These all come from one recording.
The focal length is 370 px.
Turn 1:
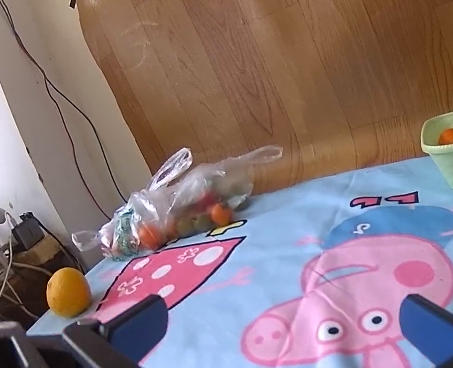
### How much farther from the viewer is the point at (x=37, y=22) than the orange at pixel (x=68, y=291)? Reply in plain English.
The point at (x=37, y=22) is 29.3 cm farther back.

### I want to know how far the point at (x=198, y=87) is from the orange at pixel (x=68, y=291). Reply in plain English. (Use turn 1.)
Estimated: 38.0 cm.

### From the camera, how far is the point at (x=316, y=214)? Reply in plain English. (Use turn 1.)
Somewhere near 40.4 cm.

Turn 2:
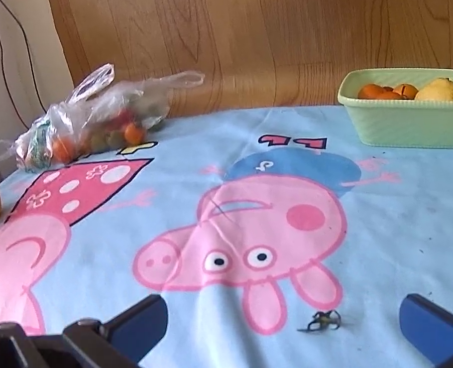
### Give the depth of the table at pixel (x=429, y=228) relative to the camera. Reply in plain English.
It's 22.5 cm away.

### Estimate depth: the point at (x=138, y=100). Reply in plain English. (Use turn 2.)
The depth is 50.8 cm.

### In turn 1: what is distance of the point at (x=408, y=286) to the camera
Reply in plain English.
22.3 cm.

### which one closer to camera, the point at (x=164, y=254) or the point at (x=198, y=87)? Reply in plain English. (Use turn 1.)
The point at (x=164, y=254).

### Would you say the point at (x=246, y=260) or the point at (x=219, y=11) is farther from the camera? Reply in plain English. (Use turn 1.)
The more distant is the point at (x=219, y=11).

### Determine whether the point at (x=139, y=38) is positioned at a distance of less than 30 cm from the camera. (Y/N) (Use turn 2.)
N.

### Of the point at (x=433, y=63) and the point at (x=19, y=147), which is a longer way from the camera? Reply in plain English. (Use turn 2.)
The point at (x=19, y=147), by depth.

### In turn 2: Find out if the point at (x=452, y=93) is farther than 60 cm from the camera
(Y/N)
N.

